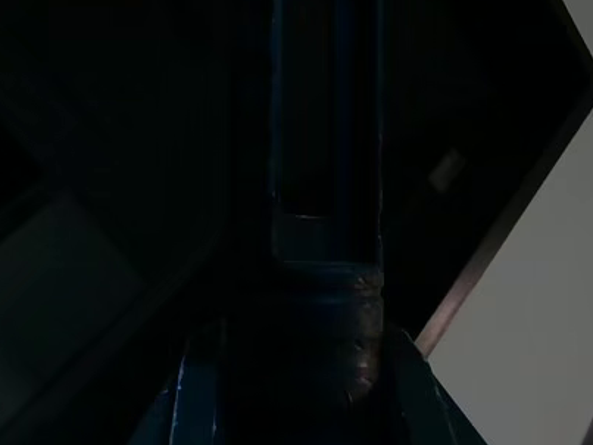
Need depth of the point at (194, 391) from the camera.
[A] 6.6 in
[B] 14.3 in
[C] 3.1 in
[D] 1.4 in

C

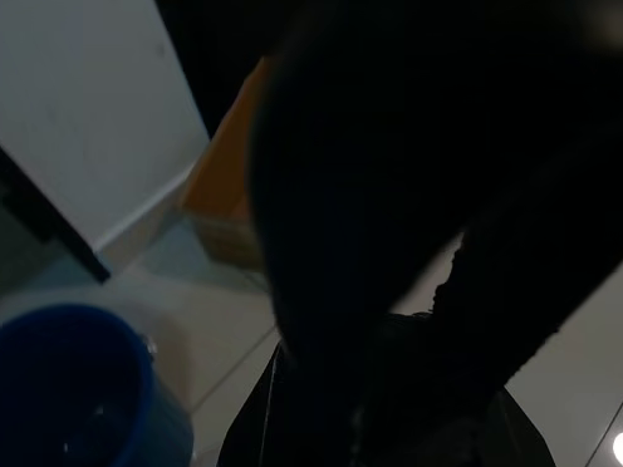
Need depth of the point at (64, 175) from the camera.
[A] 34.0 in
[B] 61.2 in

A

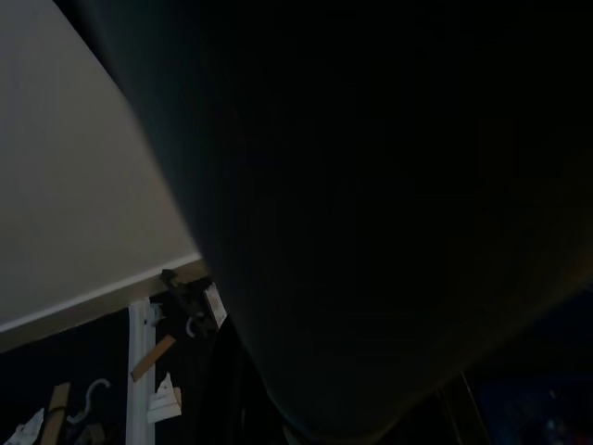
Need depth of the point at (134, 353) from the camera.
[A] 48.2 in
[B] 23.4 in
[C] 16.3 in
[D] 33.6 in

D

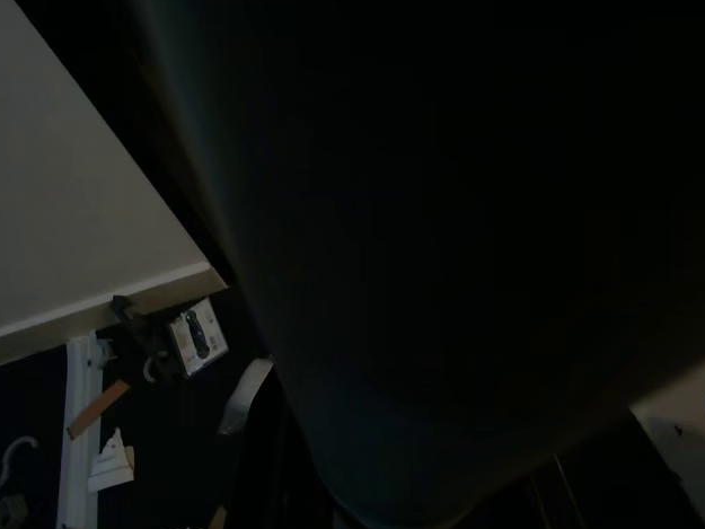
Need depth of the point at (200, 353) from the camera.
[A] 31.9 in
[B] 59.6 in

A

